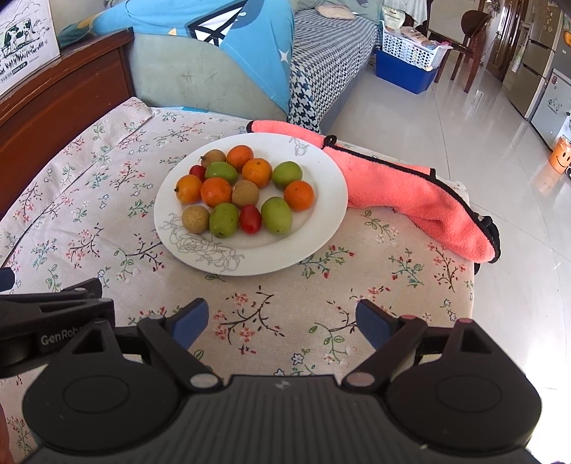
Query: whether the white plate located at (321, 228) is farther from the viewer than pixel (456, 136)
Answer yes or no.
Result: no
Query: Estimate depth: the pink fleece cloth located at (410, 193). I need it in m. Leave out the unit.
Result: 0.256
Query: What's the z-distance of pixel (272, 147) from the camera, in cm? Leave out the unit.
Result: 32.5
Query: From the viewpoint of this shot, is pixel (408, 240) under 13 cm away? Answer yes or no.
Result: no
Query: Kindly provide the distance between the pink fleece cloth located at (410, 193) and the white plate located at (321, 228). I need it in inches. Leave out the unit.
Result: 4.2
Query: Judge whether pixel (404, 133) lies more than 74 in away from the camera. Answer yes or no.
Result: no
